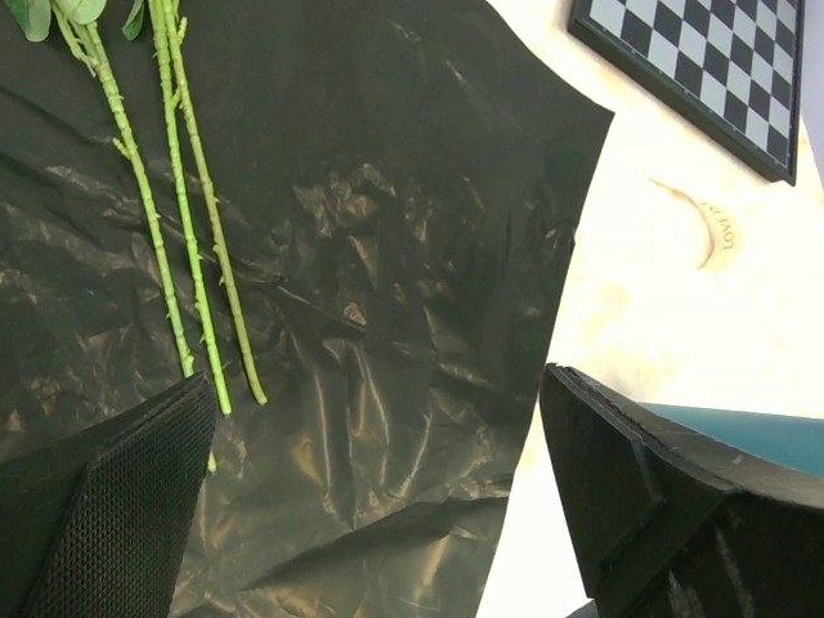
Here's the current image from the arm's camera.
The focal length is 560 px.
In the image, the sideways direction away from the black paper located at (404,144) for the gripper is left.
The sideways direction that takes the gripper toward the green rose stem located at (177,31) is left.
